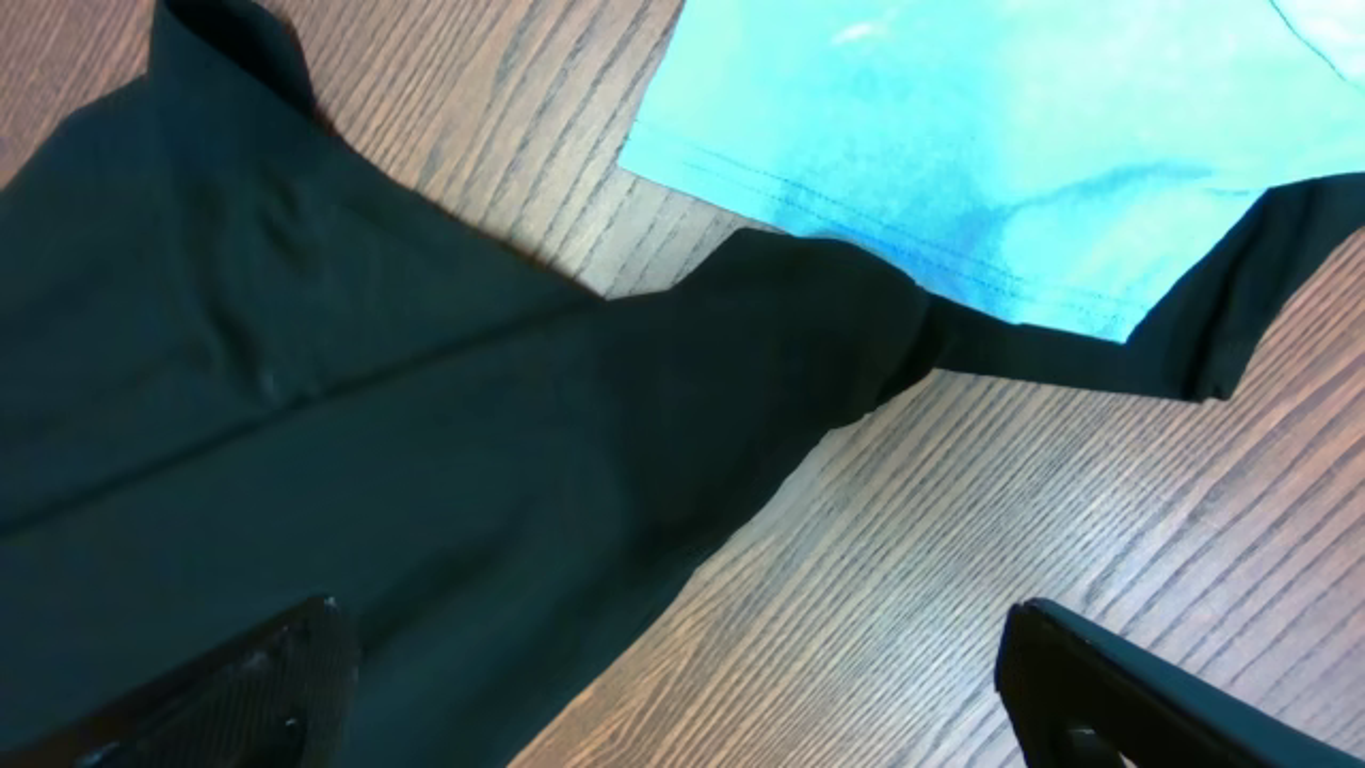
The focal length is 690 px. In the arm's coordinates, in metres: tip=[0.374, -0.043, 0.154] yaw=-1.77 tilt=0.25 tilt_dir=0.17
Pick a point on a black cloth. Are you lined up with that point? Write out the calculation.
Black cloth: pixel (329, 406)
Where the gripper would land: (719, 395)
Offset right in the image ~ -0.151 m
Offset up in the image ~ -0.010 m
Image right, in the arm's axes = (cos(yaw), sin(yaw)) = (cos(-1.77), sin(-1.77)) = (-0.198, -0.980)
Image up, in the arm's axes = (-sin(yaw), cos(yaw)) = (0.980, -0.198)
Move = offset right * image right + offset up * image up = -0.151 * (-0.198, -0.980) + (-0.010) * (0.980, -0.198) = (0.020, 0.150) m
New position = tip + move = (0.374, -0.043) + (0.020, 0.150) = (0.394, 0.107) m
Distance to move = sqrt(0.020**2 + 0.150**2) = 0.151 m
Lined up (within 0.02 m)? 0.151 >= 0.02, so no
